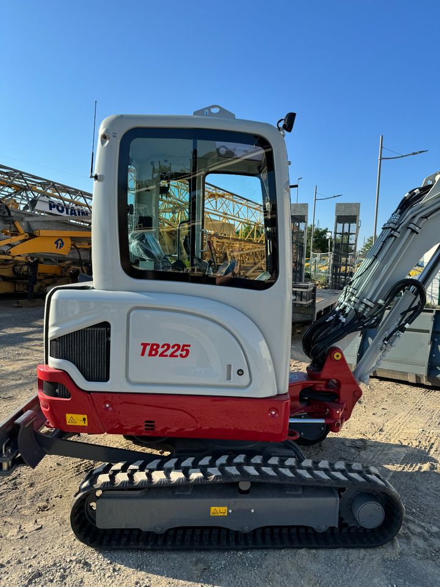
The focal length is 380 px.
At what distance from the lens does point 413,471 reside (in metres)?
3.58

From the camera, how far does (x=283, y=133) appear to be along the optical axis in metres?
2.54

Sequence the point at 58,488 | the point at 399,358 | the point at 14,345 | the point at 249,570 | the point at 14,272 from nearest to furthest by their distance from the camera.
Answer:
1. the point at 249,570
2. the point at 58,488
3. the point at 399,358
4. the point at 14,345
5. the point at 14,272

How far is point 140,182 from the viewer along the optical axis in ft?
8.52

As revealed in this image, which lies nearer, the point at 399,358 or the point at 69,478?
the point at 69,478

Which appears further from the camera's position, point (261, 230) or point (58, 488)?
point (58, 488)

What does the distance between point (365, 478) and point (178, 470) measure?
1.31 m

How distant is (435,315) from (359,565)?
4.35 meters

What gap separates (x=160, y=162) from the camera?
2.60 meters

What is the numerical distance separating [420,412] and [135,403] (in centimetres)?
405

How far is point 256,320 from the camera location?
99.7 inches

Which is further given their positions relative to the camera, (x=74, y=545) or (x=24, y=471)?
(x=24, y=471)

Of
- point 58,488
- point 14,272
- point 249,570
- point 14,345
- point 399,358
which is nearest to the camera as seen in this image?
point 249,570

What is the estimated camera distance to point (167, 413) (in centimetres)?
253

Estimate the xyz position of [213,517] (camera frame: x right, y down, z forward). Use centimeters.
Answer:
(-4, 153, 258)

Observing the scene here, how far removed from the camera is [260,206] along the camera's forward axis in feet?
8.48

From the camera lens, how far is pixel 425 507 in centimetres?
308

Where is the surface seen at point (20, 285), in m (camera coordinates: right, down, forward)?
(-7.55, -0.31, 14.25)

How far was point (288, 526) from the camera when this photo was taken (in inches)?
106

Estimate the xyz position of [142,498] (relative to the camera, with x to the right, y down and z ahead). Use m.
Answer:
(-0.52, 1.38, 2.55)

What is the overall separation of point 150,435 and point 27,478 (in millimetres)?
1664

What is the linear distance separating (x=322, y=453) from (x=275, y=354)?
6.34ft

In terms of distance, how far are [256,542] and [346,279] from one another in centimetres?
1555
